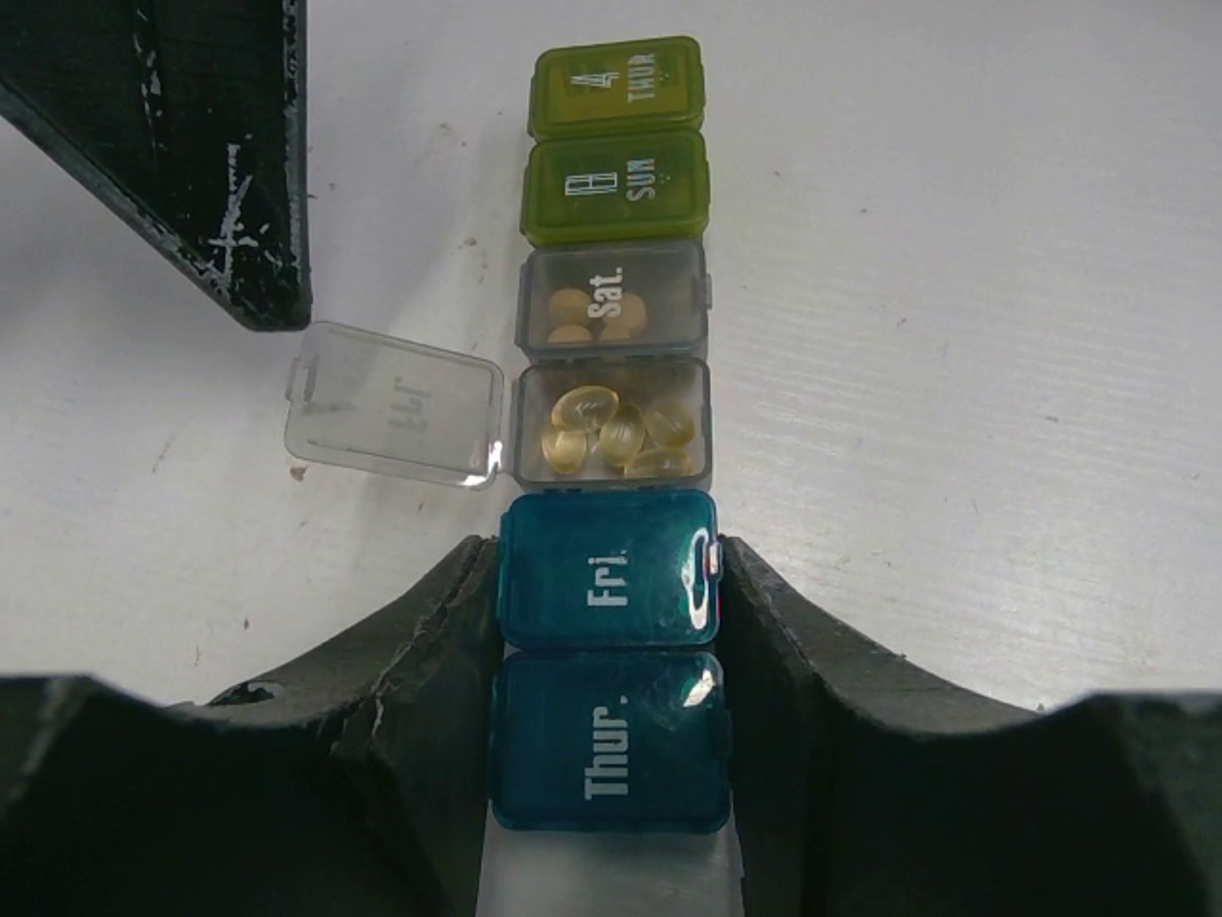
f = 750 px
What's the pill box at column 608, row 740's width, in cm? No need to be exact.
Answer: 3 cm
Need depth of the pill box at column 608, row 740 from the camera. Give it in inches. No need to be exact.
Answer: 5 in
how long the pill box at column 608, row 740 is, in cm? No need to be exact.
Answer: 4 cm
